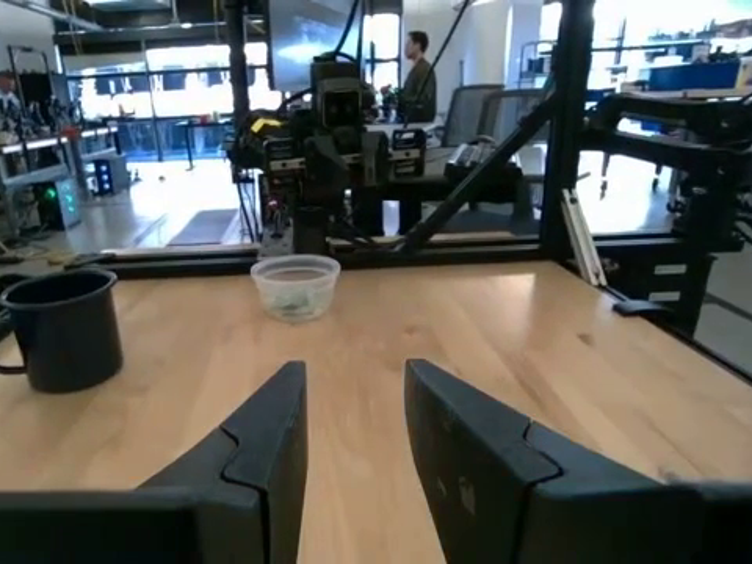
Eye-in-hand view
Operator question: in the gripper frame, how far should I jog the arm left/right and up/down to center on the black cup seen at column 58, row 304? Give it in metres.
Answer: You'd move 0.223 metres to the left and 0.107 metres down.
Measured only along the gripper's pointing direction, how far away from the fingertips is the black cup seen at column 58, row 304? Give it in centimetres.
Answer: About 30.5 centimetres, forward only.
